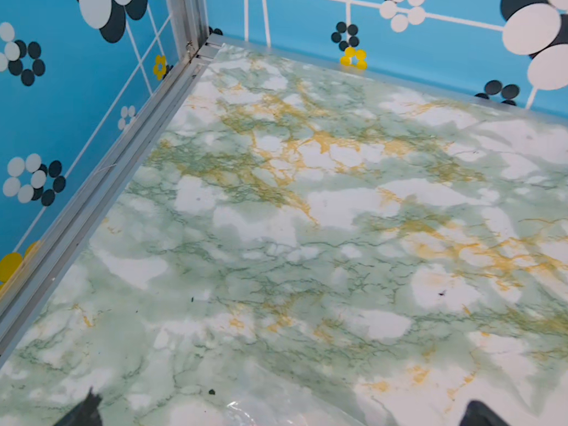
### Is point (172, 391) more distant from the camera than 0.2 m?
Yes

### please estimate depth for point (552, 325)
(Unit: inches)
12.7

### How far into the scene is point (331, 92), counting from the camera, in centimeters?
47.7

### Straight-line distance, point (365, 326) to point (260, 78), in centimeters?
32.6

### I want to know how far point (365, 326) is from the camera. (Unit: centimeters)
31.6

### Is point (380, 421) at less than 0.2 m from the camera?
No

